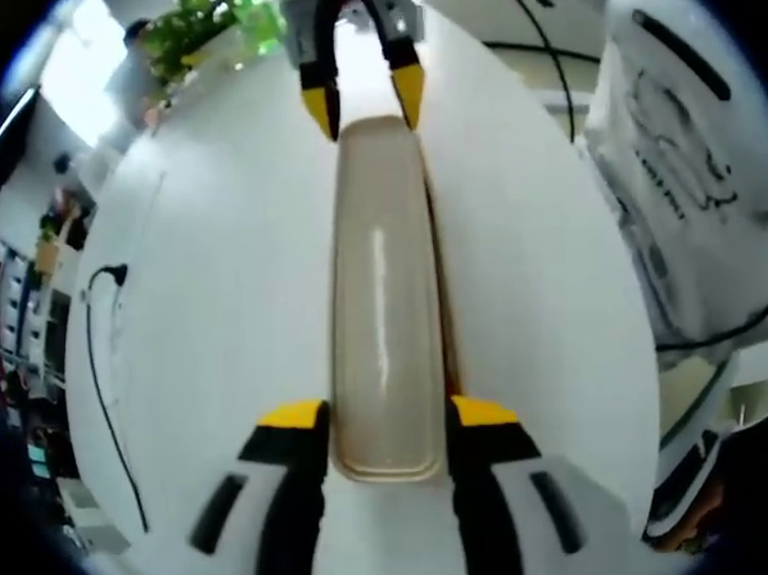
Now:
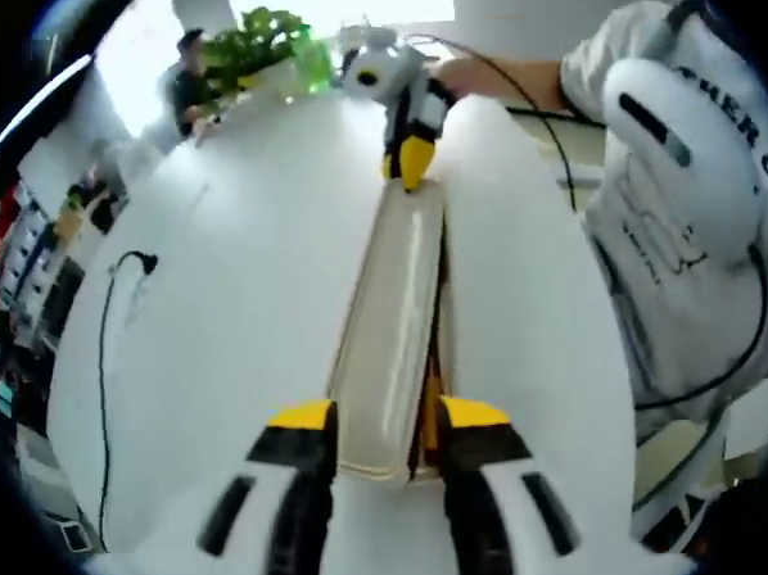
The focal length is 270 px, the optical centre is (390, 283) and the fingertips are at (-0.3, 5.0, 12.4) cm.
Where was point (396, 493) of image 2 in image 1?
[401, 489]
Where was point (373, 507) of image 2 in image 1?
[378, 503]
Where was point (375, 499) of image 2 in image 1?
[380, 496]
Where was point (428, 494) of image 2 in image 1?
[435, 489]
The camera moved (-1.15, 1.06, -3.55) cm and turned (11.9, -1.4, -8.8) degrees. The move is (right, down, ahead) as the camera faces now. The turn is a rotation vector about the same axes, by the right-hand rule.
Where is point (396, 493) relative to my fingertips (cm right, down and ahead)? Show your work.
Same point in image 1: (401, 489)
Lens distortion: large, but it mostly cancels out here
With the camera's turn undone = (401, 489) rotated by (-11.9, 1.4, 8.8) degrees = (367, 596)
Parallax in y = 596 - 493 = 103 px
Pixels from centre = 596 - 283 = 313 px
Depth = (focal length * move down - pixels from centre * move ahead) / parallax = (270 * 1.06 - 313 * (-3.55)) / 103 = (286.2 - (-1111.15)) / 103 = 1397.35 / 103 = 13.6 cm
Right of the camera ~ 0.4 cm
Down from the camera ~ 13.7 cm
Offset = (right, down, depth) - fingertips = (0.4, 13.7, 13.6) - (-0.3, 5.0, 12.4) = (0.7, 8.7, 1.2) cm
Between the fingers? no
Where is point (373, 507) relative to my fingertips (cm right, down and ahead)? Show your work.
Same point in image 1: (378, 503)
Lens distortion: large, but it mostly cancels out here
With the camera's turn undone = (378, 503) rotated by (-11.9, 1.4, 8.8) degrees = (336, 611)
Parallax in y = 611 - 507 = 104 px
Pixels from centre = 611 - 283 = 328 px
Depth = (focal length * move down - pixels from centre * move ahead) / parallax = (270 * 1.06 - 328 * (-3.55)) / 104 = (286.2 - (-1164.4)) / 104 = 1450.6 / 104 = 13.9 cm
Right of the camera ~ -1.2 cm
Down from the camera ~ 15.6 cm
Offset = (right, down, depth) - fingertips = (-1.2, 15.6, 13.9) - (-0.3, 5.0, 12.4) = (-0.9, 10.6, 1.5) cm
Between the fingers? no
